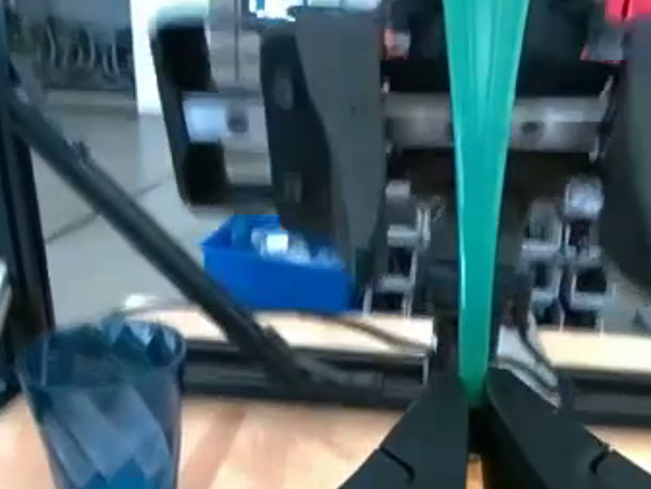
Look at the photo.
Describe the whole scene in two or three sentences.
Black gripper jaws hold a long, translucent green item upright above a light wooden table. A see-through blue cup stands on the left side of the table. Behind it are black and metallic equipment and a blue bin, all somewhat blurry.

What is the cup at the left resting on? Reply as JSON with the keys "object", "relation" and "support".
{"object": "cup", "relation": "on", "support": "wooden table"}

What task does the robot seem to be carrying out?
Moving a green item, perhaps to the cup

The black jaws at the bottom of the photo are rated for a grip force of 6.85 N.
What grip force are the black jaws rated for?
6.85 N

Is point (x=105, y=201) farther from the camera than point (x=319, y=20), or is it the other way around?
point (x=105, y=201)

